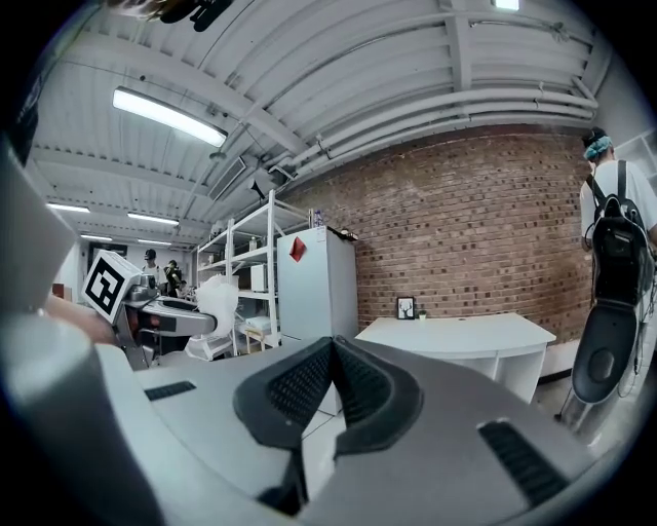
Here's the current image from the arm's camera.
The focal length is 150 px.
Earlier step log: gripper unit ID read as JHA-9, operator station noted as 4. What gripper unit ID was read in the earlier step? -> JHA-9
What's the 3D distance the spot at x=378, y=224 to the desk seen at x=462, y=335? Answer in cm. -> 116 centimeters
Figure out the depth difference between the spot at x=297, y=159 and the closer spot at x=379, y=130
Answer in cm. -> 33 centimeters
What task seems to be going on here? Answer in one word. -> Unclear
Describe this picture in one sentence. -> A fisheye view past a gray gripper shows a workshop-like room with a brick wall, a white desk, a tall pale cabinet or fridge, metal shelves, and a few people, one wearing a large black backpack device.
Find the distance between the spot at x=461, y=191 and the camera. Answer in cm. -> 108 centimeters
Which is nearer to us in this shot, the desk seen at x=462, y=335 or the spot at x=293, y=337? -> the desk seen at x=462, y=335
